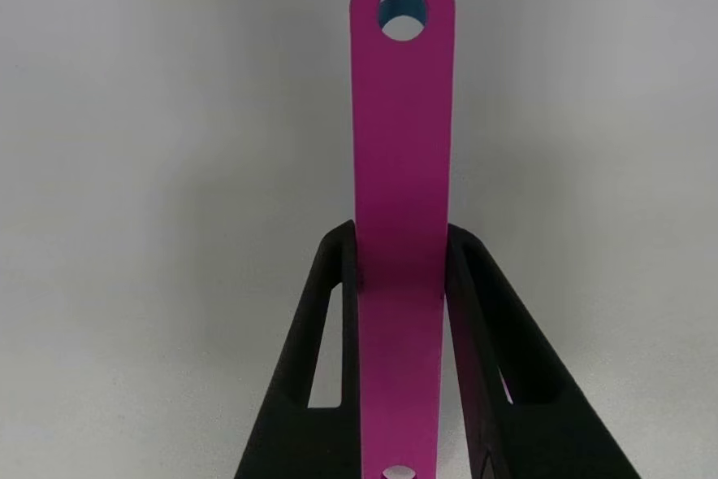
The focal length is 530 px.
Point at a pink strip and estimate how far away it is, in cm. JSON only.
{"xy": [400, 68], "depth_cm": 10.0}
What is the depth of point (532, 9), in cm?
13.3
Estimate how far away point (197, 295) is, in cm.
14.8
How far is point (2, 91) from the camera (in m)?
0.141
